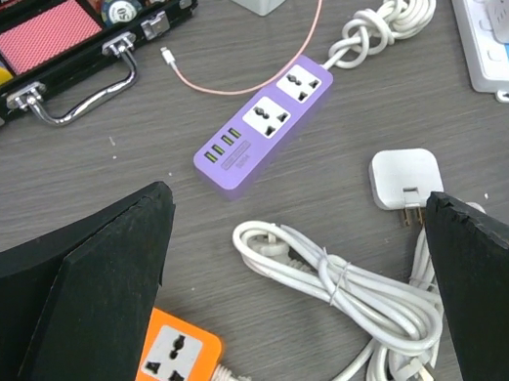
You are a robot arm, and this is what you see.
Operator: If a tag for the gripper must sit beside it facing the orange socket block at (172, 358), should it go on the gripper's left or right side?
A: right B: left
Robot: B
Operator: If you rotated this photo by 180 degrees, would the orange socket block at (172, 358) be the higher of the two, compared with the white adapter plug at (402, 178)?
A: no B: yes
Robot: B
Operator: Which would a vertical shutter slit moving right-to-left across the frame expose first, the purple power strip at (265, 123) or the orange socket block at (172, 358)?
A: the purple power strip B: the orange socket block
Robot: A
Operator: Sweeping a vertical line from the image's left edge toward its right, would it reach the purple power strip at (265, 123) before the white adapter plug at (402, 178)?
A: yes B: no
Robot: A
